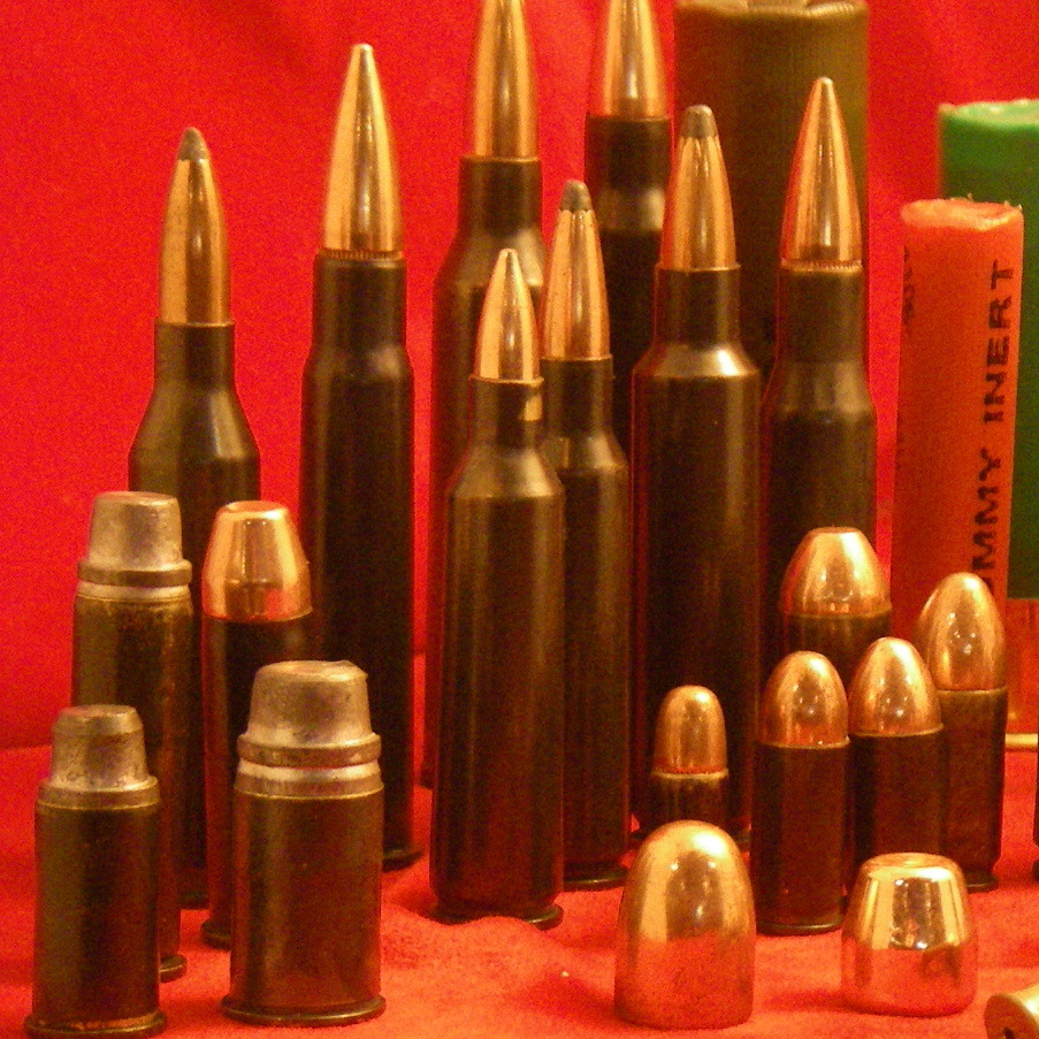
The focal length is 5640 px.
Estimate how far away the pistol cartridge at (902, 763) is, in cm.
51.3
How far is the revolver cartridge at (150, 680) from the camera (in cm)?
47.1
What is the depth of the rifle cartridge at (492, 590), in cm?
51.1
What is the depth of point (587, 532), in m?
0.518
